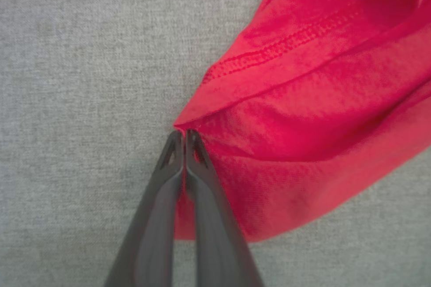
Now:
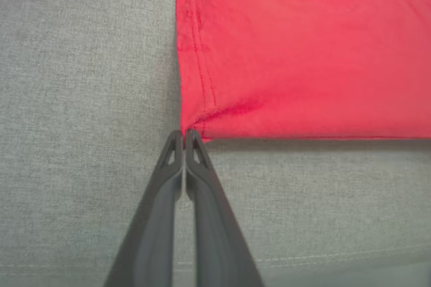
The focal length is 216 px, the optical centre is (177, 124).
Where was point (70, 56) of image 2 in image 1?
[116, 47]
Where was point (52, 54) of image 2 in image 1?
[91, 49]
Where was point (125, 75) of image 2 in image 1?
[202, 62]
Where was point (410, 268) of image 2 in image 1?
out of view
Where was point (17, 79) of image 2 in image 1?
[54, 97]
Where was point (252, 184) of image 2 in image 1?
[409, 205]
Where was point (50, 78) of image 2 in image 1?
[97, 88]
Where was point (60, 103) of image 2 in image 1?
[119, 124]
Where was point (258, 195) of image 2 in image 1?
[417, 217]
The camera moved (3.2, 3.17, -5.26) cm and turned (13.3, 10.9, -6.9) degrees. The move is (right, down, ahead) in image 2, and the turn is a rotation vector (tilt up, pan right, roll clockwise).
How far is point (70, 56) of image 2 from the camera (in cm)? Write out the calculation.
Same point in image 1: (116, 47)
Lens distortion: small
Corrected for the turn = (116, 47) rotated by (-13.3, -10.9, 6.9) degrees = (81, 88)
Shift in y = 88 - 56 = 32 px
Pixels from centre = 88 - 124 = -36 px
Depth = (focal length * move down - pixels from centre * move ahead) / shift = (216 * 3.17 - (-36) * (-5.26)) / 32 = (684.72 - 189.36) / 32 = 495.36 / 32 = 15.5 cm
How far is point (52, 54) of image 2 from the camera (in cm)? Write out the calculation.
Same point in image 1: (91, 49)
Lens distortion: small
Corrected for the turn = (91, 49) rotated by (-13.3, -10.9, 6.9) degrees = (53, 85)
Shift in y = 85 - 54 = 31 px
Pixels from centre = 85 - 124 = -39 px
Depth = (focal length * move down - pixels from centre * move ahead) / shift = (216 * 3.17 - (-39) * (-5.26)) / 31 = (684.72 - 205.14) / 31 = 479.58 / 31 = 15.5 cm
